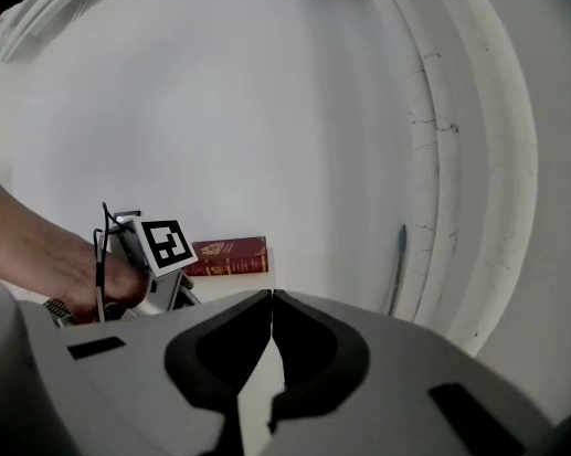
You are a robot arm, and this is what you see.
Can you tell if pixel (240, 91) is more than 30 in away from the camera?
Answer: No.
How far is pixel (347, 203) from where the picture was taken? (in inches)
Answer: 23.8
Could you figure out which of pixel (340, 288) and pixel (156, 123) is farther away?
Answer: pixel (340, 288)
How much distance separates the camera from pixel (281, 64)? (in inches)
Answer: 17.7
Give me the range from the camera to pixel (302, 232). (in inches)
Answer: 24.2
